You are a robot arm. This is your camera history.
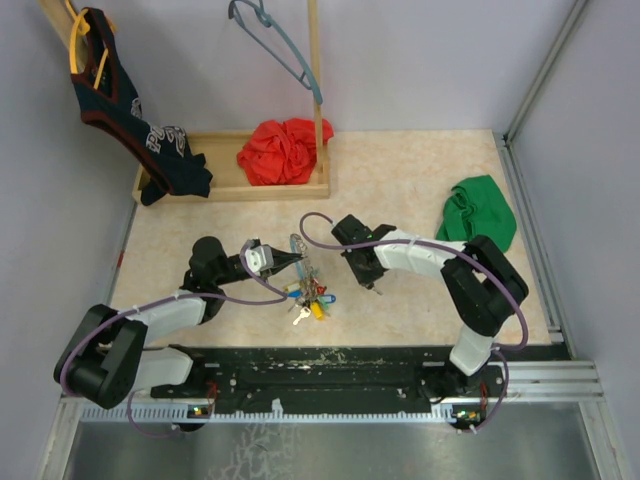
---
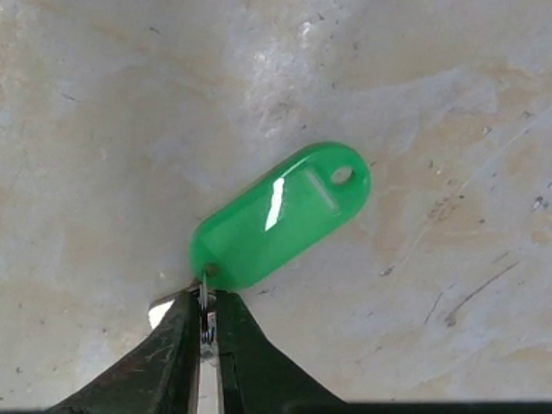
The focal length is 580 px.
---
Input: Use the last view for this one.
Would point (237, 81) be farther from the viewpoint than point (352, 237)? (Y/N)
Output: N.
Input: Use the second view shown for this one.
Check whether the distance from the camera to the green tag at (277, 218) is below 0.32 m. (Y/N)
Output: Y.
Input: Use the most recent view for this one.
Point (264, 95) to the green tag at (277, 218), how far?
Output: 0.031 m.
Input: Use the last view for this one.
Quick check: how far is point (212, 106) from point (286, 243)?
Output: 0.040 m.
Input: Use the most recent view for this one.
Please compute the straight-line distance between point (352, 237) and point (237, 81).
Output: 0.052 m.
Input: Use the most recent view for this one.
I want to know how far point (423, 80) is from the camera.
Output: 0.133 m.
